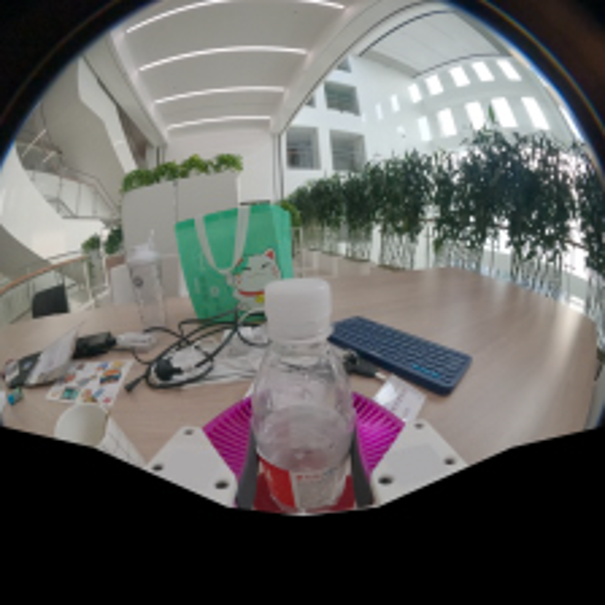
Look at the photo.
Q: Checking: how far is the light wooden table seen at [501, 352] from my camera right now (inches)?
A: approx. 12 in
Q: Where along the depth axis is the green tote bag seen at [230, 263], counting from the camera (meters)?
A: approx. 0.47 m
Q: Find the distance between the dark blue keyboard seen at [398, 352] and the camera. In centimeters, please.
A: approx. 34 cm
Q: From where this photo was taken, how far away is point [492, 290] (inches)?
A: approx. 28 in
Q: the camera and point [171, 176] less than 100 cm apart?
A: no
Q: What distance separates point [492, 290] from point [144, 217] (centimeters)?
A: approx. 313 cm
